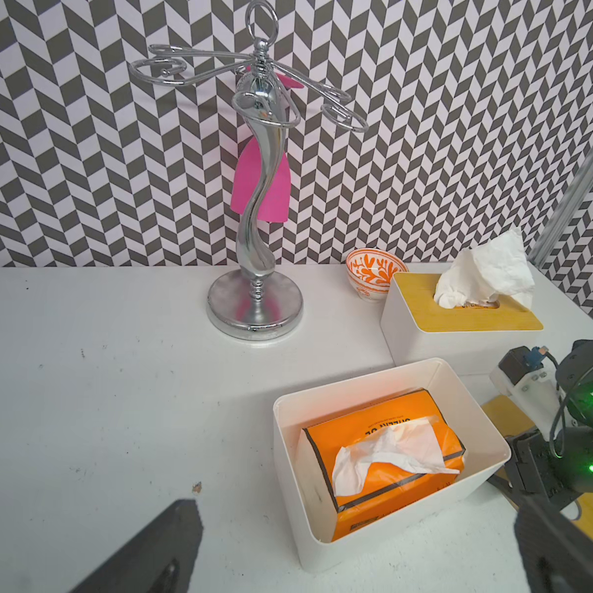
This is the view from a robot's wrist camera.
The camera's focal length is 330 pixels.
Sideways direction to move the gripper away from the tissue pack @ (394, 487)?
a: right
b: left
-> b
Which side of the white tissue box @ (302, 408) is the tissue pack on in the image, left or right?
a: left
b: right
-> b
